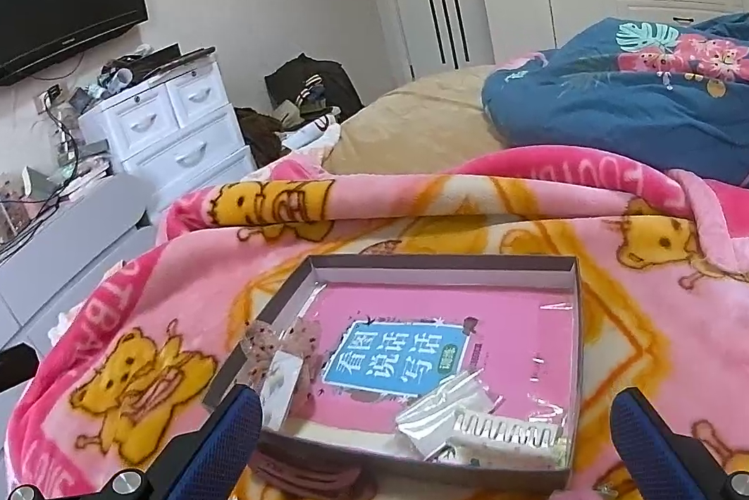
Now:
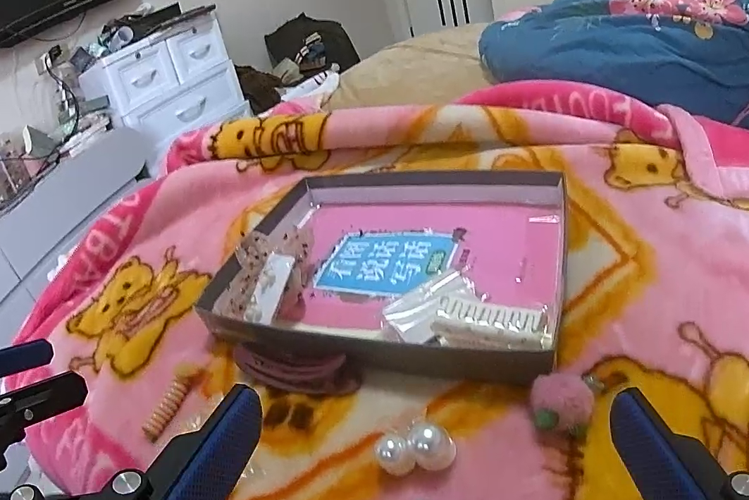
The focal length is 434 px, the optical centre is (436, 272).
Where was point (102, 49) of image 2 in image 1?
[101, 90]
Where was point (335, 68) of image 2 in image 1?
[335, 111]
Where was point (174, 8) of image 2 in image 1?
[173, 49]
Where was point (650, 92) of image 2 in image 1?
[662, 156]
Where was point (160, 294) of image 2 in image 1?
[164, 375]
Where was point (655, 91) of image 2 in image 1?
[667, 154]
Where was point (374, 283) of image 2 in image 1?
[385, 380]
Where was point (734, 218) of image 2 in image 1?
[748, 297]
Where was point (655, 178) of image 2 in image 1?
[669, 254]
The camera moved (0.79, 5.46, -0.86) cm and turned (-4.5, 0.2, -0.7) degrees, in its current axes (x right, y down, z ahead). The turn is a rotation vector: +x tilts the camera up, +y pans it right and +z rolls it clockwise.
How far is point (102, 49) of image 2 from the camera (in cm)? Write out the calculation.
Match in image 1: (101, 90)
Lens distortion: too large to triangulate
Depth by eye ~ 107.7 cm
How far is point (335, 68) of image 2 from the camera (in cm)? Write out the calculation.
Match in image 1: (335, 111)
Lens distortion: too large to triangulate
Depth by eye ~ 190.2 cm
